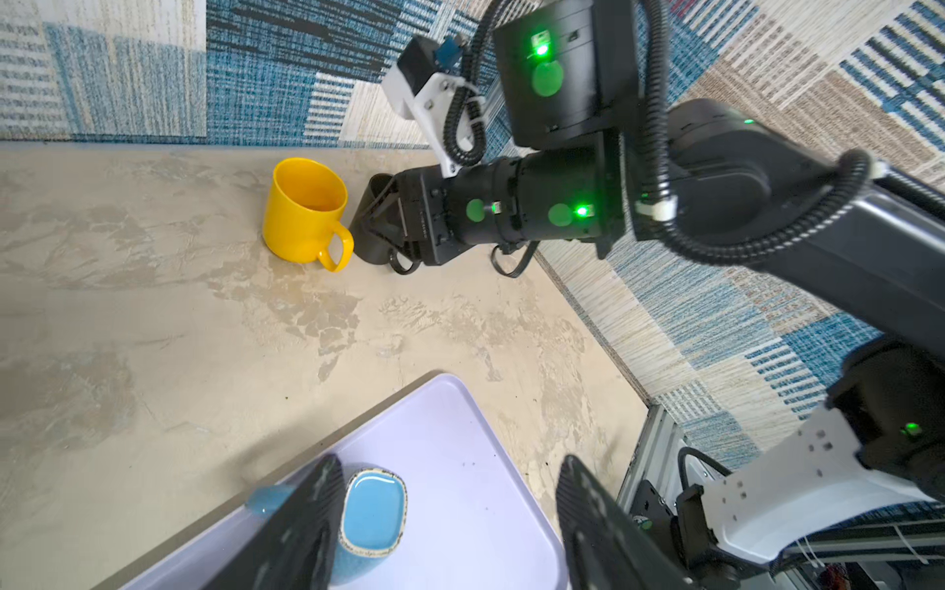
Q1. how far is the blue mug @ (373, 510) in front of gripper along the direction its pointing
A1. ~7.7 centimeters

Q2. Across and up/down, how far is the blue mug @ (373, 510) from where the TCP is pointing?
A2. 5.8 centimeters to the left; 14.6 centimeters down

